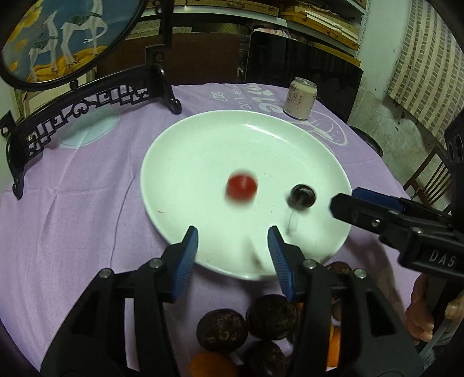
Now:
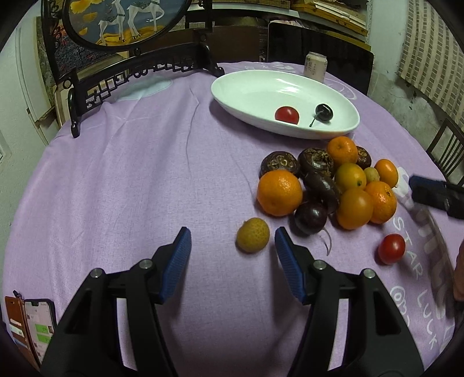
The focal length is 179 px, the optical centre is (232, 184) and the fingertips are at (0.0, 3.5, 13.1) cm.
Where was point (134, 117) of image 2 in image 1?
[65, 190]
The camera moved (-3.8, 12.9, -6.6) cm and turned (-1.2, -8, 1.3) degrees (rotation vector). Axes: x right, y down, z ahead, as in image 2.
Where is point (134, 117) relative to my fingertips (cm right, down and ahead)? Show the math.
Match in image 1: (65, 190)
Lens distortion: too large to triangulate
Depth ≈ 26.8 cm
Right of the camera ≈ -17.4 cm
Down from the camera ≈ -11.8 cm
Offset = (right, down, depth) − fingertips = (-17.4, -11.8, 26.8) − (0.0, 3.5, 13.1) = (-17.4, -15.3, 13.7) cm
Between the fingers? no
